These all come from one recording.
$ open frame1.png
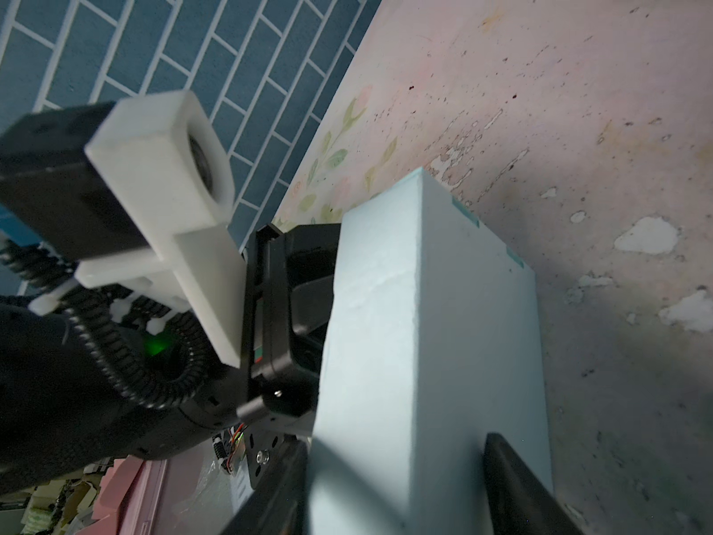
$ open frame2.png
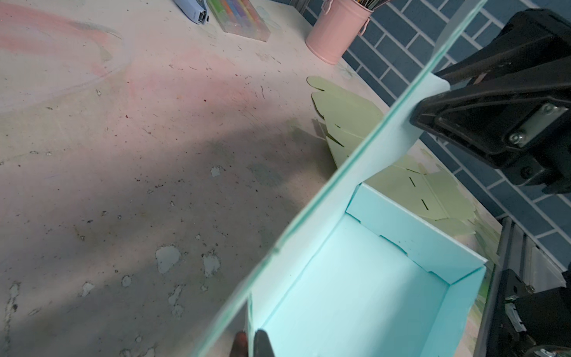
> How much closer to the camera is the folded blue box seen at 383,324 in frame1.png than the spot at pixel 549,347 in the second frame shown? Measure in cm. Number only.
27.3
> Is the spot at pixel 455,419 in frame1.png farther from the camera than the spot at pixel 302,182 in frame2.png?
no
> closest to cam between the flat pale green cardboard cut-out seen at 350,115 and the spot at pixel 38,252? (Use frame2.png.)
spot at pixel 38,252
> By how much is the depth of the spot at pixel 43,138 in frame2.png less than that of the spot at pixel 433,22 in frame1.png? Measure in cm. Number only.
14.5
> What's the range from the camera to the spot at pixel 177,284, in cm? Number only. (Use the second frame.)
18.5
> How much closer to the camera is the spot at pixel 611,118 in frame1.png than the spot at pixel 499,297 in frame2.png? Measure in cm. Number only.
26.2
